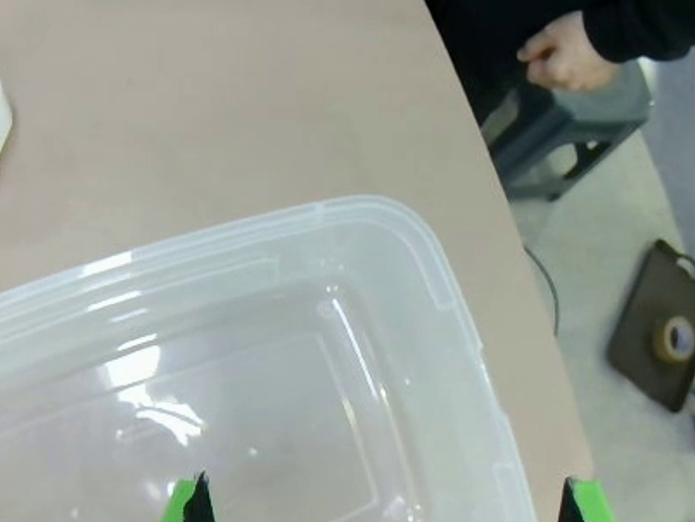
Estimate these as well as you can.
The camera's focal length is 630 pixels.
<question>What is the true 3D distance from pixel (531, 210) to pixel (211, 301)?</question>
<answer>about 1239 mm</answer>
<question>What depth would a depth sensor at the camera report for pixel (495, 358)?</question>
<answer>about 395 mm</answer>
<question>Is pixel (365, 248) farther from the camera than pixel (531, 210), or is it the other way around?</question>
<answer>pixel (531, 210)</answer>
